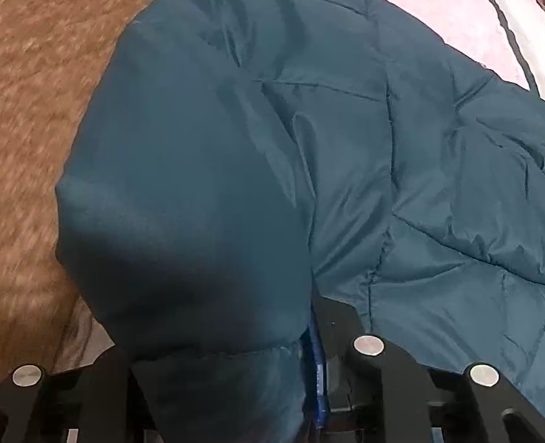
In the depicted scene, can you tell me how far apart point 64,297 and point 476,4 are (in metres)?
0.661

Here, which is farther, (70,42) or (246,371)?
(70,42)

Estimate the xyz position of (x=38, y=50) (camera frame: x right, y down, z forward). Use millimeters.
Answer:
(-160, -114, 210)

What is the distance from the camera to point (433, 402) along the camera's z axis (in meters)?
0.067

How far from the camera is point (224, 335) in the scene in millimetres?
69

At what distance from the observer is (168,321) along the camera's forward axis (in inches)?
2.71

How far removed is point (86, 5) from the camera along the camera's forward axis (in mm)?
237

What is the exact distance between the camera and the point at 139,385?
0.068 meters

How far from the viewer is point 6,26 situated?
8.18 inches

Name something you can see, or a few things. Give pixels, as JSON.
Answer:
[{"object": "teal quilted jacket", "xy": [381, 145]}]

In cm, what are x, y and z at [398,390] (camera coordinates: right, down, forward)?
(2.4, 3.2, 6.6)

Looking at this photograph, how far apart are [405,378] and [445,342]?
0.411 feet

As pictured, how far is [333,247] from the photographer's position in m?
0.163

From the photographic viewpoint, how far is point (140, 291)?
6.7cm

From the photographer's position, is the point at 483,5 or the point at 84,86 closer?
the point at 84,86

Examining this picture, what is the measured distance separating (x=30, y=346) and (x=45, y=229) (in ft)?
0.203

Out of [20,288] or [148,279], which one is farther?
[20,288]
